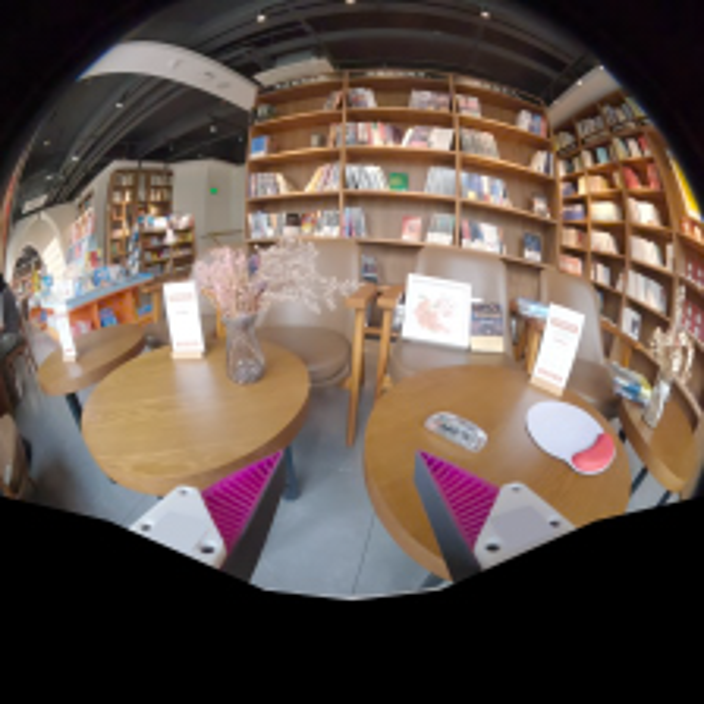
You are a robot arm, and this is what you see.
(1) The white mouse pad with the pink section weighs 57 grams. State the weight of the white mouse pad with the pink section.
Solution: 57 grams
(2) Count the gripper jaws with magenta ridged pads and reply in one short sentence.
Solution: There are two gripper jaws with magenta ridged pads.
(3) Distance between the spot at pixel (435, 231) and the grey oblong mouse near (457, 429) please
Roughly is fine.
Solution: 6 feet
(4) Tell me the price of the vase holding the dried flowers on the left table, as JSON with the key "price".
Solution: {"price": "can't tell from the photo"}
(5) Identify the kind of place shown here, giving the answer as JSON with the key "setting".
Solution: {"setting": "indoor bookstore or library seating area"}
